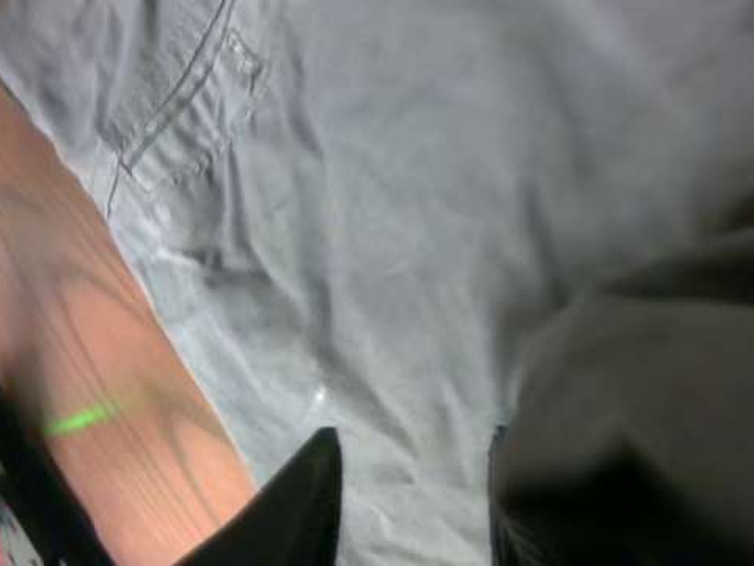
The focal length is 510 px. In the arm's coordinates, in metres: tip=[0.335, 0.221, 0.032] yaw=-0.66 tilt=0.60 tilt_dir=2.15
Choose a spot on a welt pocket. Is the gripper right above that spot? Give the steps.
Welt pocket: pixel (203, 115)
Going straight down, the gripper lands at: (495, 396)
Error right in the image ≈ -0.104 m
Error up in the image ≈ 0.069 m
Image right, in the arm's axes = (cos(yaw), sin(yaw)) = (cos(-0.66), sin(-0.66)) = (0.790, -0.613)
Image up, in the arm's axes = (-sin(yaw), cos(yaw)) = (0.613, 0.790)
Move = error right × image right + error up × image up = -0.104 × (0.790, -0.613) + 0.069 × (0.613, 0.790) = (-0.040, 0.118) m
New position = tip + move = (0.335, 0.221) + (-0.040, 0.118) = (0.295, 0.339) m
Length of the move = √((-0.040)² + 0.118²) = 0.125 m
Lined up (within 0.02 m)? 0.125 ≥ 0.02, so no
